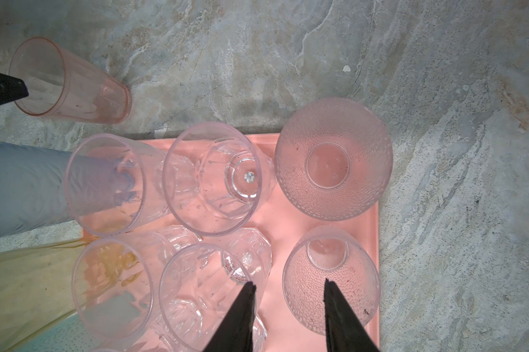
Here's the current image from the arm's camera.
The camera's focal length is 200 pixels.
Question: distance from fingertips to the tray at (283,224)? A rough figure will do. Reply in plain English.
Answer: Straight-line range from the fingertips to the tray at (283,224): 6 inches.

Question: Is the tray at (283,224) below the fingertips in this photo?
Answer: No.

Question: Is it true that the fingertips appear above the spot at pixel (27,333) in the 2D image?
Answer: Yes.

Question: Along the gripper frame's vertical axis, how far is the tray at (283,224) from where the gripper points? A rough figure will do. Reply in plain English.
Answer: The up/down move of the end effector in its own frame that lines it up with the tray at (283,224) is 3 inches down.

